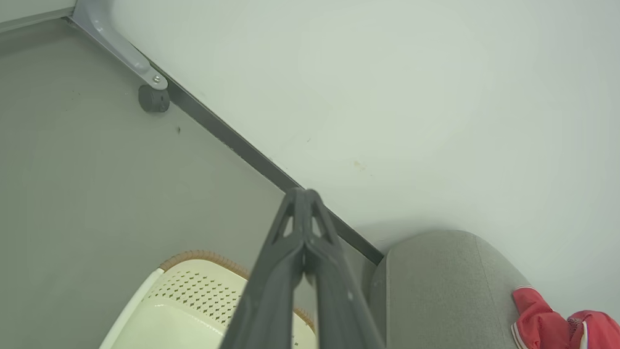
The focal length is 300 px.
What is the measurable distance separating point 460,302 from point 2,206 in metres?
0.758

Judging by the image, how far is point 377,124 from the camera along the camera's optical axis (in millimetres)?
634

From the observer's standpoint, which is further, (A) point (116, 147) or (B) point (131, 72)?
(B) point (131, 72)

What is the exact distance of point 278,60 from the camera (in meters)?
0.589

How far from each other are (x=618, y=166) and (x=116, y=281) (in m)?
0.940

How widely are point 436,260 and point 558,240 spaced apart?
33.0cm

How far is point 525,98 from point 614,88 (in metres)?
0.140

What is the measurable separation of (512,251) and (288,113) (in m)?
0.671

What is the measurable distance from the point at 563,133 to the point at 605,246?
35.8 centimetres

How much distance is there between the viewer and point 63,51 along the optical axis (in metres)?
0.545

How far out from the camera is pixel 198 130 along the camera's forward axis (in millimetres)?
692

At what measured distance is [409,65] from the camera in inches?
21.87

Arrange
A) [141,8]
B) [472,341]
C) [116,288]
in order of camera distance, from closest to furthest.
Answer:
[116,288] → [472,341] → [141,8]

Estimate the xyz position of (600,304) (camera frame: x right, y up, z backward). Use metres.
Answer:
(0.837, -0.373, -0.820)

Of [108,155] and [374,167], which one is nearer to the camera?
[108,155]

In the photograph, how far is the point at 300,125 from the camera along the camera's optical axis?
66.6cm

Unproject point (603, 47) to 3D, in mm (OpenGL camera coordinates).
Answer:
(478, 207, -481)

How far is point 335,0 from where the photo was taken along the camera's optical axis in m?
0.513

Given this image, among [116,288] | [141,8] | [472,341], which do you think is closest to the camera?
[116,288]

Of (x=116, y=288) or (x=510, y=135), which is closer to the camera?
(x=116, y=288)

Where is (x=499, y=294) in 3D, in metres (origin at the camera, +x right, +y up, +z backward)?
(0.364, -0.230, -0.562)

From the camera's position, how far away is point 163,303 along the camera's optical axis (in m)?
0.446

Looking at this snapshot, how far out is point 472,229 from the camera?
75.0cm
